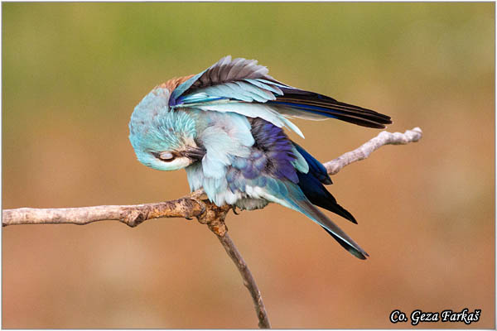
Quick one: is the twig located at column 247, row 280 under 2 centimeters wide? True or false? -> true
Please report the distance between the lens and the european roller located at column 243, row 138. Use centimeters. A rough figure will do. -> approx. 74 centimeters
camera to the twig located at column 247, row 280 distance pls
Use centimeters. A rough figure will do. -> approx. 75 centimeters
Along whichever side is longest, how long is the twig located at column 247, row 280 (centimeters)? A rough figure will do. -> approx. 10 centimeters
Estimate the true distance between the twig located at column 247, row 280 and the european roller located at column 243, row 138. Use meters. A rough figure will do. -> approx. 0.14 meters
